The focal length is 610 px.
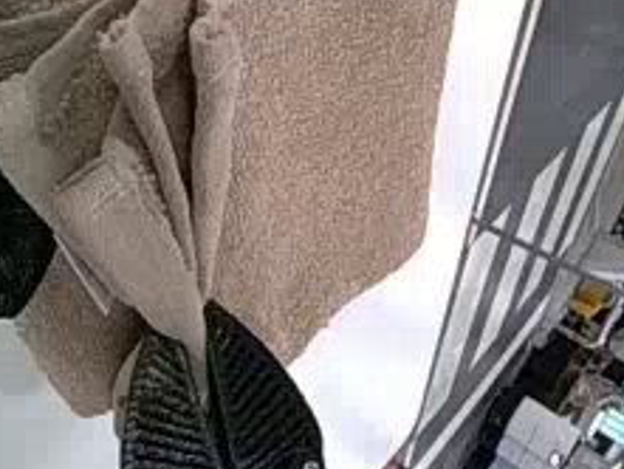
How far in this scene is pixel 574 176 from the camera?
541.7 cm

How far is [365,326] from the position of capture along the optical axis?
50.7 cm

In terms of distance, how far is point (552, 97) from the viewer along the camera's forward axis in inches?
152.10

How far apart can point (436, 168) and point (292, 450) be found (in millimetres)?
321

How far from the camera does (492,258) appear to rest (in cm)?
466.3

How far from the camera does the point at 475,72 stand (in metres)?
0.442

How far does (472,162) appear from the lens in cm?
52.3

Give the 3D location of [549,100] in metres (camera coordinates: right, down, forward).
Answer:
(1.448, -0.828, 3.847)

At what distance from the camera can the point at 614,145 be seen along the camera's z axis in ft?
20.360

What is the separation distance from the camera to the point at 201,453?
0.171 m

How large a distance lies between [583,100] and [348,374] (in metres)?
4.528

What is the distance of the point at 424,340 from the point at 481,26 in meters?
0.360

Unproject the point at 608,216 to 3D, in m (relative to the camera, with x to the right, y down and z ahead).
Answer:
(3.668, -0.237, 7.896)

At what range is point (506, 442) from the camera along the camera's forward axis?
320.83 inches

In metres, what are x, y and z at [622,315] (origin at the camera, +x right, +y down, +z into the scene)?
(4.155, 1.075, 8.595)
